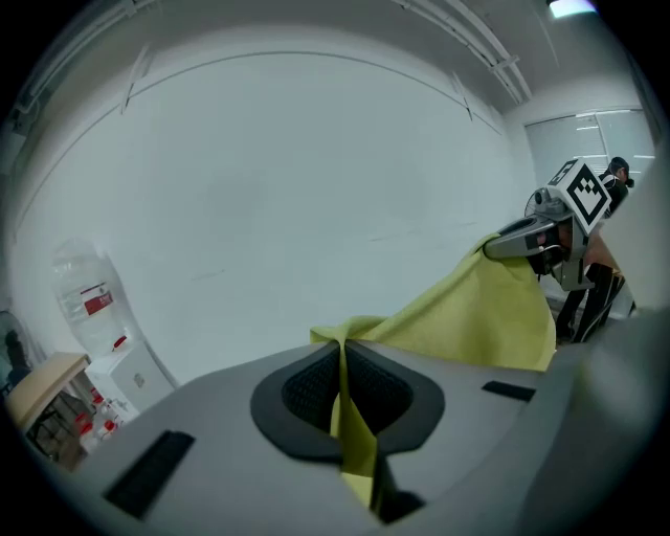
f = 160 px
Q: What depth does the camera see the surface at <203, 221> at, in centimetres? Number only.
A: 48.1
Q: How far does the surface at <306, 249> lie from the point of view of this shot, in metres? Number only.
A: 0.629
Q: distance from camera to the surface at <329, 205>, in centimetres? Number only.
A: 62.5
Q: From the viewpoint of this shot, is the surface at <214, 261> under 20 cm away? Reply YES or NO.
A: NO
